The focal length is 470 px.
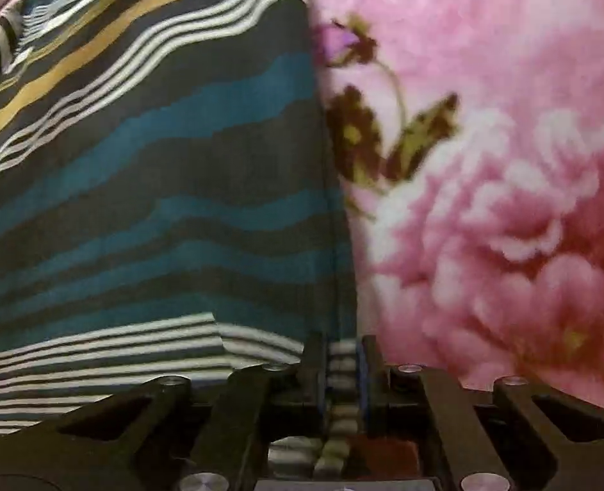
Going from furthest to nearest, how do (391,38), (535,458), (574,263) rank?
(391,38) → (574,263) → (535,458)

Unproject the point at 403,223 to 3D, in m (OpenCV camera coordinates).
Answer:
(0.040, -0.009, 0.187)

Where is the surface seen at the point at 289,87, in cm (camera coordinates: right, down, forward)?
(-0.7, -7.5, 21.9)

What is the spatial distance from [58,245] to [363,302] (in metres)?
0.211

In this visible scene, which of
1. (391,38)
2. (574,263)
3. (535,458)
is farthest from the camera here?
(391,38)

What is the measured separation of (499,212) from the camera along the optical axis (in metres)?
0.169

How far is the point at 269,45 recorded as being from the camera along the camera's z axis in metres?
0.232

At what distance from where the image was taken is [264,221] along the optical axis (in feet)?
0.682

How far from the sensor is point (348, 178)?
205mm

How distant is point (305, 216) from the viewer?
197 mm

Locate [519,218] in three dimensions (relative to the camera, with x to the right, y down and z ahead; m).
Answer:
(0.080, -0.010, 0.164)

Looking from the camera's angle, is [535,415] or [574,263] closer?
[535,415]

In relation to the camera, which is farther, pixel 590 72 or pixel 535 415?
pixel 590 72

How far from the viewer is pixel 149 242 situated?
0.241 m

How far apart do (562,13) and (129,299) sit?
256 millimetres

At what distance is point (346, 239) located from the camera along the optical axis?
19.1 centimetres

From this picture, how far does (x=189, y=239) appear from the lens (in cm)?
22.4

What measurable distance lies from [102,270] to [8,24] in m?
0.415

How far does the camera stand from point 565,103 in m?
0.165

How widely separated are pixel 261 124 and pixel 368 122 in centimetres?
5.2

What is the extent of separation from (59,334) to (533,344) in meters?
0.254

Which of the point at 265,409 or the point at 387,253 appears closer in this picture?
the point at 265,409
